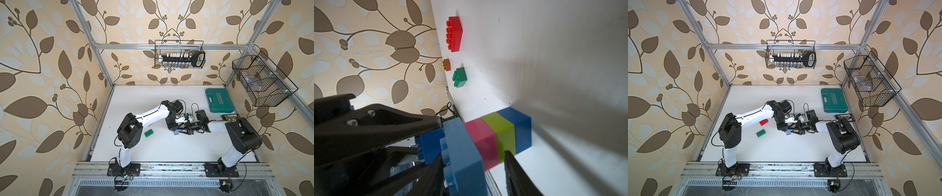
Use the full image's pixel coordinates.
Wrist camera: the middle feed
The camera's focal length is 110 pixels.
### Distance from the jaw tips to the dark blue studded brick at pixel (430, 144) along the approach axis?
2.0 centimetres

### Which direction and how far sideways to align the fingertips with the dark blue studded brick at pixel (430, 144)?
left 4.6 centimetres

